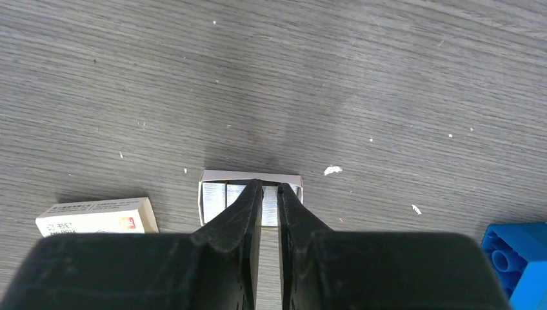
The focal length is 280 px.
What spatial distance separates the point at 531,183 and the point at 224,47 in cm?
19.9

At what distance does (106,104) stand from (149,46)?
3.8 cm

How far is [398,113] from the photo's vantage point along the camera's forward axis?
0.15 metres

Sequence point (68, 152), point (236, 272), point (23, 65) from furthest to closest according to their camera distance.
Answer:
point (68, 152) → point (23, 65) → point (236, 272)

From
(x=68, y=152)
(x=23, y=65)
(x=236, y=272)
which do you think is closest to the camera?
(x=236, y=272)

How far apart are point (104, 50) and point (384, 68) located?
0.437 ft

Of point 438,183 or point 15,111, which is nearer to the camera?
point 15,111

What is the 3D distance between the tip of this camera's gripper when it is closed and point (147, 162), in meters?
0.07

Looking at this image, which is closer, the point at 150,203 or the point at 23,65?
the point at 23,65

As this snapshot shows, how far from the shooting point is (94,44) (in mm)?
126

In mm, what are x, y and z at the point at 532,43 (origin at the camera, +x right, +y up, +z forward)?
(125, 55, 135)

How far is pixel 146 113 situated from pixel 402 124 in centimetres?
13.5

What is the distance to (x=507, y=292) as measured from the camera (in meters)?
0.17

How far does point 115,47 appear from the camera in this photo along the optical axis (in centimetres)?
12.7

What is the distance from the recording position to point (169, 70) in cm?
13.3

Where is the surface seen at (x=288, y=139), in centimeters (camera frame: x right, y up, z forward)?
(0.7, 0.9, 15.2)

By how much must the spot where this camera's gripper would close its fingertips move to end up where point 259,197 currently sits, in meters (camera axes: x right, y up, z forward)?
(-0.004, -0.001, -0.028)

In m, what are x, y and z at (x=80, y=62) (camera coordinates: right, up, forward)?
(-0.091, 0.044, 0.130)

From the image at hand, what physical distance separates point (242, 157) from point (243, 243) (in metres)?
0.09

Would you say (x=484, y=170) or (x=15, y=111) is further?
(x=484, y=170)

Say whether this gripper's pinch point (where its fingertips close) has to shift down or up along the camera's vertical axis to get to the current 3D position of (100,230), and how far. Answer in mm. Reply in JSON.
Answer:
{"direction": "down", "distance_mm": 24}

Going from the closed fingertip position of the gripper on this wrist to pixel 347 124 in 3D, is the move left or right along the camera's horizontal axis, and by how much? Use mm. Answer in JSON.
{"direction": "right", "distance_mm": 42}

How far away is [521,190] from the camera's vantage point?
174 mm

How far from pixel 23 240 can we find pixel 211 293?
7.80 inches

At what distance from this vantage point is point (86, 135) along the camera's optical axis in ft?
0.48

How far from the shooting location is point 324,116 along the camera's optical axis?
0.15m

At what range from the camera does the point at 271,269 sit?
0.638 ft
